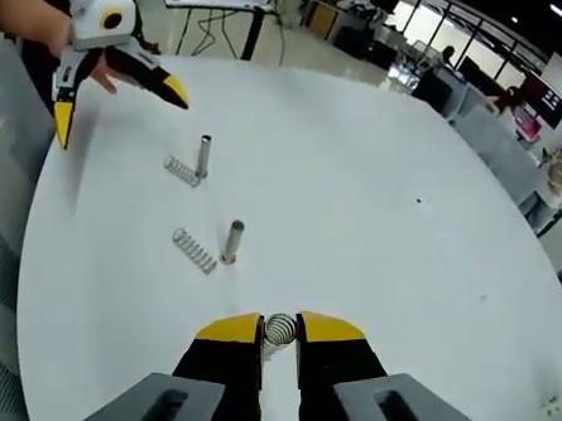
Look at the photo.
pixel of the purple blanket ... not in view
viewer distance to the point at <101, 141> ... 11.9 in
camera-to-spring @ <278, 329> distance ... 4.7 in
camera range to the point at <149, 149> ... 12.6 in
